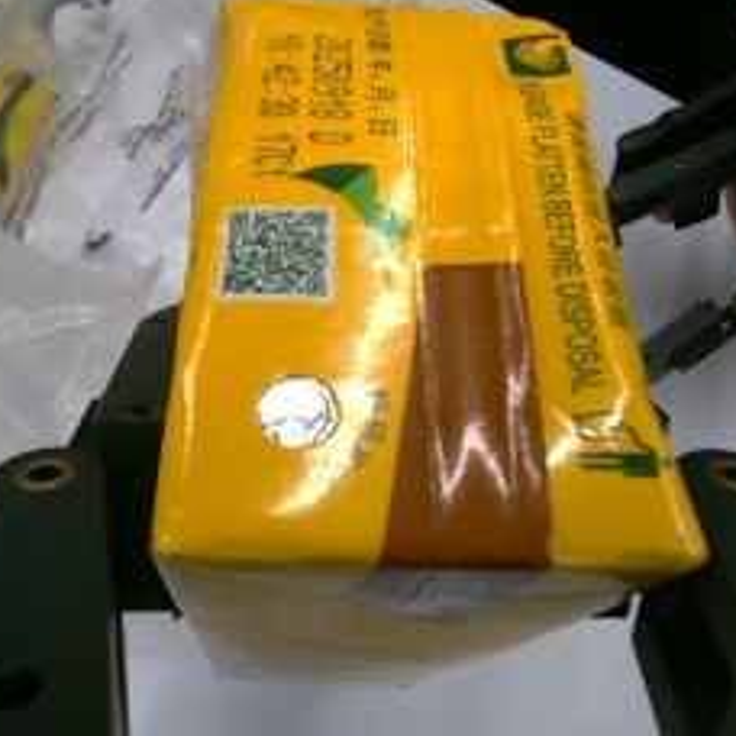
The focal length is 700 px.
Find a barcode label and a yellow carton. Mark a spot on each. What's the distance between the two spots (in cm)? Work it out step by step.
Barcode label: at (282, 237), depth ≈ 7.4 cm
Yellow carton: at (424, 501), depth ≈ 6.3 cm
Offset in the image plane ≈ 2.9 cm
Depth offset = 7.4 - 6.3 = 1.1 cm
Total distance = √(offset in the image plane² + depth offset²) = √(2.9² + 1.1²) = 3.1 cm
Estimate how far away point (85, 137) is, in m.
0.30
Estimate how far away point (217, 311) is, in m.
0.07
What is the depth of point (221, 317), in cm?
7.0
